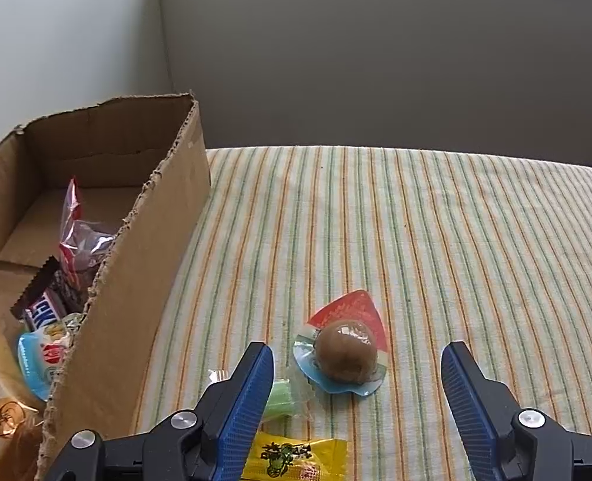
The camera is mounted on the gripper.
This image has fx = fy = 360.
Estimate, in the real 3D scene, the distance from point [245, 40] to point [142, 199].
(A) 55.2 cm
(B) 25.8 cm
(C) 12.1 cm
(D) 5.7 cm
A
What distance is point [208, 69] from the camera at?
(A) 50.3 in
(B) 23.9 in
B
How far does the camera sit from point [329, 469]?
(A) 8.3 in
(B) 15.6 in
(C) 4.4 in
C
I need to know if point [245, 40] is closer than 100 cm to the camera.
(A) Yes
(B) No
A
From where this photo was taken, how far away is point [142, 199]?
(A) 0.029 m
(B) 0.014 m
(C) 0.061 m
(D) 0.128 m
D
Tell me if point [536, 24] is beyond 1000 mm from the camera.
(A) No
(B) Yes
A
